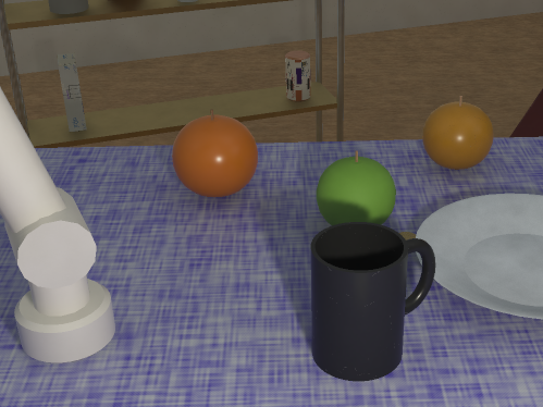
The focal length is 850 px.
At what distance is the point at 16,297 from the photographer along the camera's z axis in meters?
0.699

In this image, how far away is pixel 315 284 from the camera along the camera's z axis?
1.892ft

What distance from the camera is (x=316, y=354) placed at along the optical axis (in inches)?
23.82

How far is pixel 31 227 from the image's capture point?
571 mm

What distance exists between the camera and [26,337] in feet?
2.019

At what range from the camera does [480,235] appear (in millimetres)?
746

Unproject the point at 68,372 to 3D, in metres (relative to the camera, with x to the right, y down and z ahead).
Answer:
(-0.146, 0.122, 0.613)

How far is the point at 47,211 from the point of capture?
576 mm

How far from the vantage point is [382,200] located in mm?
735

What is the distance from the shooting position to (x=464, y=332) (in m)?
0.635

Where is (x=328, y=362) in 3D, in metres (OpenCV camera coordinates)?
(0.040, 0.113, 0.594)
